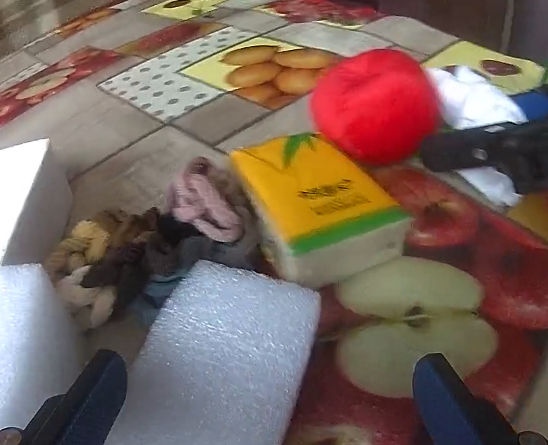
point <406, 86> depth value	18 centimetres
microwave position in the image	Microwave not found
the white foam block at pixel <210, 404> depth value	10 centimetres
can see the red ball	Yes
